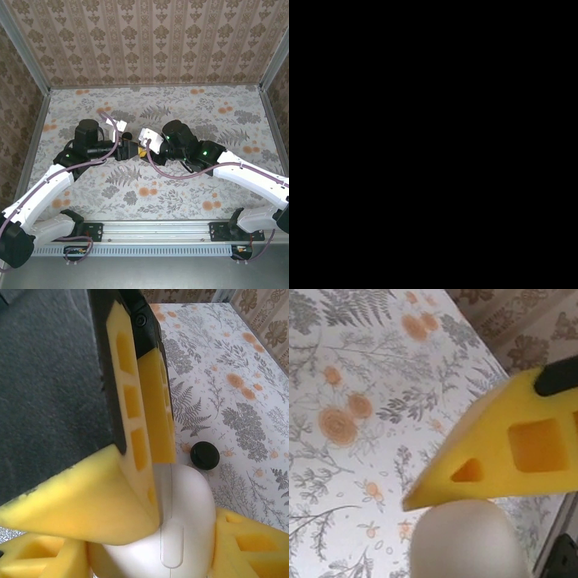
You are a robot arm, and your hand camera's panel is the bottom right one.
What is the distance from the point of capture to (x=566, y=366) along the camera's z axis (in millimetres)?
92

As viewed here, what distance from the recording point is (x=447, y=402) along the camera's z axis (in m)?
0.58

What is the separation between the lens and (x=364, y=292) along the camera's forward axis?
0.57 metres

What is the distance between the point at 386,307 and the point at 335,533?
307 millimetres

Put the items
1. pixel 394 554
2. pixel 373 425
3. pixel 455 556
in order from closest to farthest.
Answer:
pixel 455 556 → pixel 394 554 → pixel 373 425

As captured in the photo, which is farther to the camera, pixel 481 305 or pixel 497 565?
pixel 481 305

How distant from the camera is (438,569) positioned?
0.260 feet

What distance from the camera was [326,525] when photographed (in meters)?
0.38

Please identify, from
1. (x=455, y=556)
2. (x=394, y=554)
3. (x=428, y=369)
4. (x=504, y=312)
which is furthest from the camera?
(x=504, y=312)

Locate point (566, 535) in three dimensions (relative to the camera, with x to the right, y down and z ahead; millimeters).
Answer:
(170, 131, 603)

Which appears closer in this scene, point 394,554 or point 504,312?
point 394,554

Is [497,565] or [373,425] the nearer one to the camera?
[497,565]

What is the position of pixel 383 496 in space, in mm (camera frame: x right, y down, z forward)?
(-45, 58, 437)

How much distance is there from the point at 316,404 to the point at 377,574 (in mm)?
160

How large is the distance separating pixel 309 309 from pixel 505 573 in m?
0.46

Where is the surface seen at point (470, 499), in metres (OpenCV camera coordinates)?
(0.008, 0.013, 0.096)

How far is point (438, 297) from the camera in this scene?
2.258 ft

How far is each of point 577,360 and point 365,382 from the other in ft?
1.36

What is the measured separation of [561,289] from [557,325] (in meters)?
0.05

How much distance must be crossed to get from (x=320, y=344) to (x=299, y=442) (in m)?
0.12

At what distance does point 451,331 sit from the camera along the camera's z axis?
0.67 meters

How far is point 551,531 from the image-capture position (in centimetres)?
60.0

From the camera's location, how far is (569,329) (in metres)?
0.71
